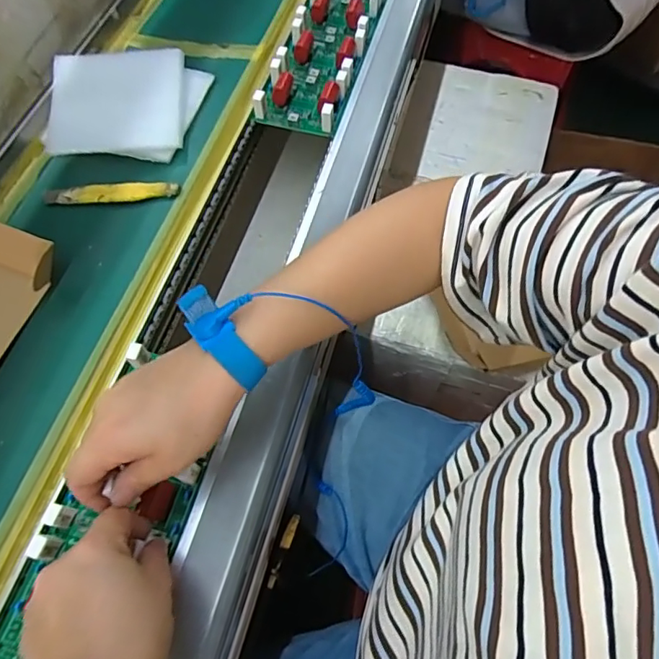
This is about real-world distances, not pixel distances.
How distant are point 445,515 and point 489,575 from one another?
68mm

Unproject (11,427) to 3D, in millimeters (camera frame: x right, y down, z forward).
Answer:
(-251, 78, 399)

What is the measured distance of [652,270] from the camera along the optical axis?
0.764 ft

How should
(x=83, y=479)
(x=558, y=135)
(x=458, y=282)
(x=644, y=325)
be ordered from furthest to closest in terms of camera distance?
(x=558, y=135)
(x=458, y=282)
(x=83, y=479)
(x=644, y=325)

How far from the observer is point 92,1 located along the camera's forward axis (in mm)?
743

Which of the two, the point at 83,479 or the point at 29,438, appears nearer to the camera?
the point at 83,479

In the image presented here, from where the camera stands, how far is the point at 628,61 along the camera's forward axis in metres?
1.355

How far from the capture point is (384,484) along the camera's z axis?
1.645 ft

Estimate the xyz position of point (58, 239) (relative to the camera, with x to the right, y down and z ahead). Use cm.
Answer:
(-25.2, -8.3, 46.9)

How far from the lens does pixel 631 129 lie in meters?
1.376

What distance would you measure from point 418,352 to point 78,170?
43.6 centimetres

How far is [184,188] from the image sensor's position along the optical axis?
1.565ft

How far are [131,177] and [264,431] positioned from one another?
29.6 cm

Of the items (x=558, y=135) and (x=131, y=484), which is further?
(x=558, y=135)

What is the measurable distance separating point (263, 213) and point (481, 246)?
1.145 ft

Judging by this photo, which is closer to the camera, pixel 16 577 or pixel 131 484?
pixel 131 484

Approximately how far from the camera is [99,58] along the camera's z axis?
1.732ft

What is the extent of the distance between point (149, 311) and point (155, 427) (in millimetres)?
181

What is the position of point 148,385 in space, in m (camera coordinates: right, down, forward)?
(-0.103, 0.032, 0.286)

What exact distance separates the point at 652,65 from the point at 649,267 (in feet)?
4.983

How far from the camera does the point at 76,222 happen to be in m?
0.475

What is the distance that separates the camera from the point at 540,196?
0.310 meters

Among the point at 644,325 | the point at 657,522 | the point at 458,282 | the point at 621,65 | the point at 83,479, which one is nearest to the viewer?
the point at 657,522
